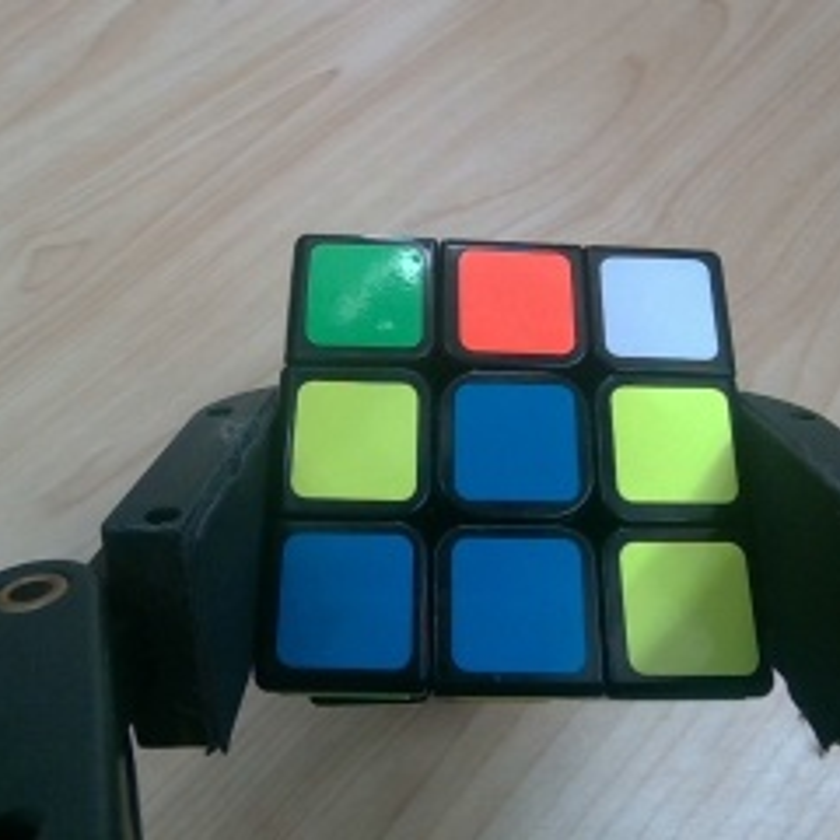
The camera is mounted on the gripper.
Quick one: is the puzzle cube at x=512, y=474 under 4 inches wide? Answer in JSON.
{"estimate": true}
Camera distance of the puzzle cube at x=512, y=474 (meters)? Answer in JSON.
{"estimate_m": 0.083}
